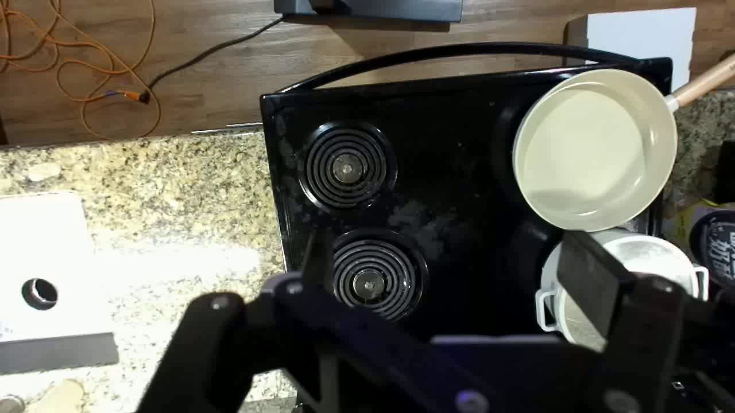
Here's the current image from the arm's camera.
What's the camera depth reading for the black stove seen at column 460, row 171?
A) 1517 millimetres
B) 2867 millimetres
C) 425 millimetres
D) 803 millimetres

D

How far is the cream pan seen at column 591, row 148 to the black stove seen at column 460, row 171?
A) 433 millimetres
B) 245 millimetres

B

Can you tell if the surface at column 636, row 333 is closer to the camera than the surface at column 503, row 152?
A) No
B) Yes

B

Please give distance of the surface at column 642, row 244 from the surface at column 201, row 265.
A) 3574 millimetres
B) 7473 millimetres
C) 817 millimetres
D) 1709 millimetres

C

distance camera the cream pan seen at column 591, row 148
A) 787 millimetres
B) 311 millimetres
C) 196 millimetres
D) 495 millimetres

A

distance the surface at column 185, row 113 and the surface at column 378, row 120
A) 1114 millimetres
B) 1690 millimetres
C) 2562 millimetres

A

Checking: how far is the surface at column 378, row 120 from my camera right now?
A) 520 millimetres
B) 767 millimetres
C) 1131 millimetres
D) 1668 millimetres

B

